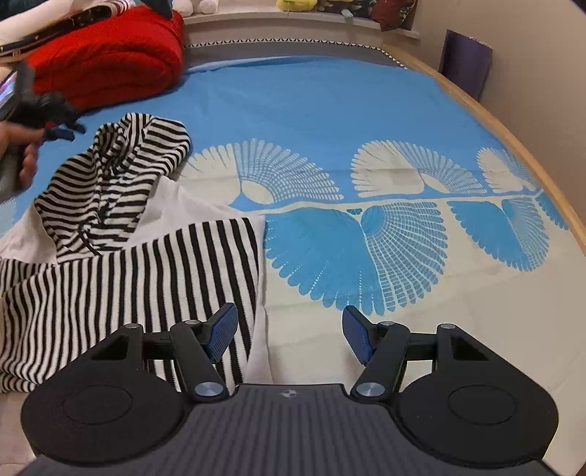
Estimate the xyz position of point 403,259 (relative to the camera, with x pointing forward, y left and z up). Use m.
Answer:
(0.315, -0.139, -0.016)

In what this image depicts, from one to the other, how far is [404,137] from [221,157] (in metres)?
0.35

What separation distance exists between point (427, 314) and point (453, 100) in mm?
703

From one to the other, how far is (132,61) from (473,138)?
0.83m

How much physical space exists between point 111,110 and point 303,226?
2.010 ft

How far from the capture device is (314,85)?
0.60 meters

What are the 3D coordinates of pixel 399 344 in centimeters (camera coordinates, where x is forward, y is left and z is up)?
(7.8, -3.5, -3.1)

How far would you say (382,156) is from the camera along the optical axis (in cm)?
43.4

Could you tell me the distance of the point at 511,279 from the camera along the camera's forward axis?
0.982ft

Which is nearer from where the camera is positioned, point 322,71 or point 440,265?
point 440,265

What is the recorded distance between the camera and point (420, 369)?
215 mm

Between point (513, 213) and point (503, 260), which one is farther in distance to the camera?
point (513, 213)

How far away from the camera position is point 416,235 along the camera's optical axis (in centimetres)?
33.5

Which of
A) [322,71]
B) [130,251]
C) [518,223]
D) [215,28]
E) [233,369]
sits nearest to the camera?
[233,369]

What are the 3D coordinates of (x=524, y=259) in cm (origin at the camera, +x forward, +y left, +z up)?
(32.2, -37.9, -2.1)

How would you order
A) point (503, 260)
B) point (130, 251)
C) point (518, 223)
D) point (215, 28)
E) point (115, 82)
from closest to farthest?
1. point (130, 251)
2. point (503, 260)
3. point (518, 223)
4. point (115, 82)
5. point (215, 28)

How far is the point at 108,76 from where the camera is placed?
0.46 meters

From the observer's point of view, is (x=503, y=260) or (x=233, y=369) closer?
(x=233, y=369)

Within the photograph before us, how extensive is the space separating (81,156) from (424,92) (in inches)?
33.80

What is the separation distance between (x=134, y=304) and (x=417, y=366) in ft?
0.95

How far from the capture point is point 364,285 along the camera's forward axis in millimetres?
291

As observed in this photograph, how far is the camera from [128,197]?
320 mm

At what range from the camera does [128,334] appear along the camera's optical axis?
0.248 ft
